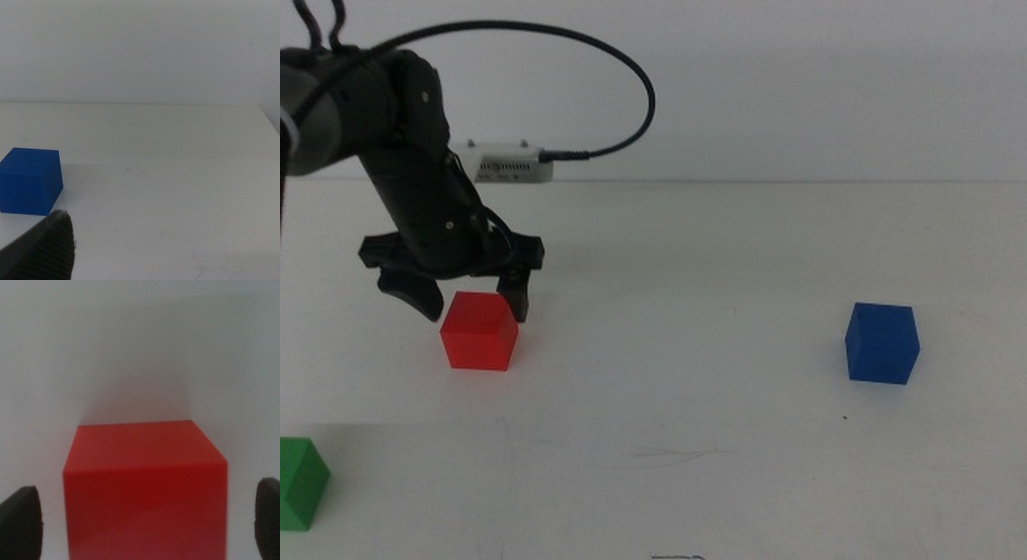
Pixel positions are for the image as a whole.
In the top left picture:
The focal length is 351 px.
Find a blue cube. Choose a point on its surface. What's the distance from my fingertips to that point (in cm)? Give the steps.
Where the fingertips would meet: pixel (179, 236), depth ≈ 11.9 cm
Blue cube: pixel (27, 180), depth ≈ 35.0 cm
Ahead = object depth - fingertip depth = 35.0 - 11.9 = 23.1 cm
Right of the fingertips ≈ -13.6 cm
Down from the fingertips ≈ 0.6 cm
Total distance = sqrt(ahead^2 + right^2 + down^2) = sqrt(23.1^2 + (-13.6)^2 + 0.6^2) = 26.8 cm
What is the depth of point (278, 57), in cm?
61.5
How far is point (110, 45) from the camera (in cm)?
59.8
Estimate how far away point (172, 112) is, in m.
0.621
